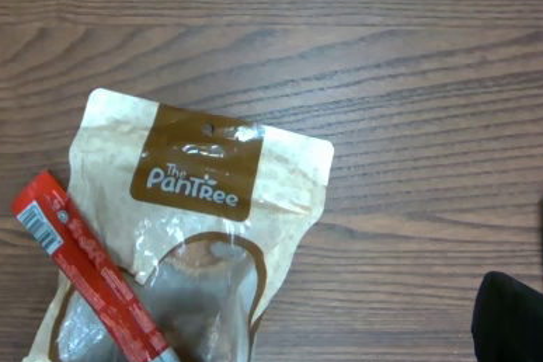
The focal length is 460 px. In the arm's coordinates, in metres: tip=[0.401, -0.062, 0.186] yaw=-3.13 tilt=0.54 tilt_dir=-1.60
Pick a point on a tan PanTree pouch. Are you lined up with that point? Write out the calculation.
Tan PanTree pouch: at (197, 187)
Where the gripper would land: (214, 222)
Gap right in the image ≈ -0.010 m
Gap up in the image ≈ 0.019 m
Image right, in the arm's axes = (cos(yaw), sin(yaw)) = (cos(-3.13), sin(-3.13)) = (-1.000, -0.012)
Image up, in the arm's axes = (-sin(yaw), cos(yaw)) = (0.012, -1.000)
Move = gap right * image right + gap up * image up = -0.010 * (-1.000, -0.012) + 0.019 * (0.012, -1.000) = (0.010, -0.019) m
Target = tip + move = (0.401, -0.062) + (0.010, -0.019) = (0.411, -0.081) m
Length of the move = sqrt(0.010^2 + (-0.019)^2) = 0.021 m
Lined up (within 0.02 m)? 0.021 >= 0.02, so no
